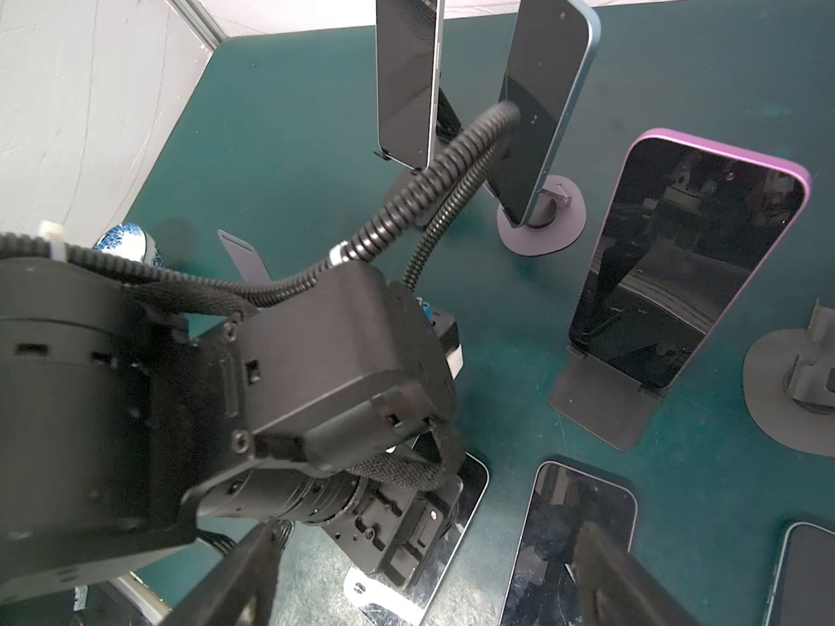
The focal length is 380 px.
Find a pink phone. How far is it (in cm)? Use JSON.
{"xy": [707, 203], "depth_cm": 17.1}
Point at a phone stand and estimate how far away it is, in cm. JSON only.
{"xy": [552, 229], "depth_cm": 36.5}
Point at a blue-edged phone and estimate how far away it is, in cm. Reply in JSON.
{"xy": [556, 34], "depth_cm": 22.2}
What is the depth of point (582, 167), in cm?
37.7
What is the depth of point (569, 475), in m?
0.289
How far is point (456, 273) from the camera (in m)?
0.385
